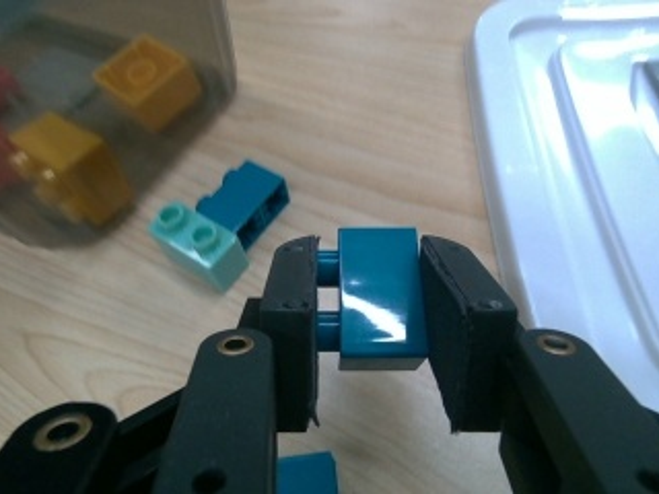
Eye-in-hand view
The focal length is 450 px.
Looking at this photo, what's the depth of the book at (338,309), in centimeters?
I can't see the book here.
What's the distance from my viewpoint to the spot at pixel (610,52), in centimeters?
20.8 centimeters
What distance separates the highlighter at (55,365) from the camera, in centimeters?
I can't answer that: there isn't a highlighter in the photo.
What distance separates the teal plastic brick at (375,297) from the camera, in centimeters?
9.3 centimeters
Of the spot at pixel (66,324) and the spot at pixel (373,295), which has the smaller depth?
the spot at pixel (373,295)
